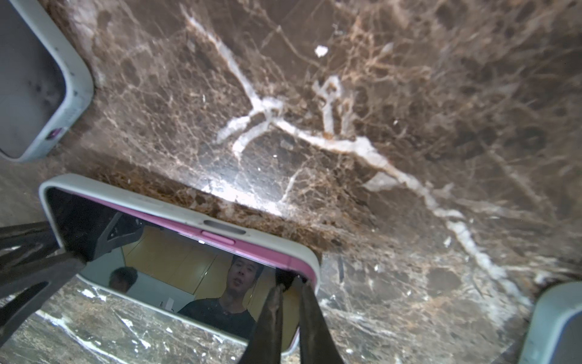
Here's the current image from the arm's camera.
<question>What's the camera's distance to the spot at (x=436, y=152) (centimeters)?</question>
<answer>Around 8.1 cm</answer>
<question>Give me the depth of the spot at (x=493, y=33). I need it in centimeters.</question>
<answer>Around 6.7 cm</answer>
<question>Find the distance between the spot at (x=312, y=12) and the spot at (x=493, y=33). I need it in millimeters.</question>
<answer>Around 60 mm</answer>
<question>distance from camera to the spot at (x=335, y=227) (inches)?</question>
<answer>Around 3.9 in</answer>
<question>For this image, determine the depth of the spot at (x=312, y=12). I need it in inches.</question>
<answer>Around 2.9 in</answer>
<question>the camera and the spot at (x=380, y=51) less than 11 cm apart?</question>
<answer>Yes</answer>
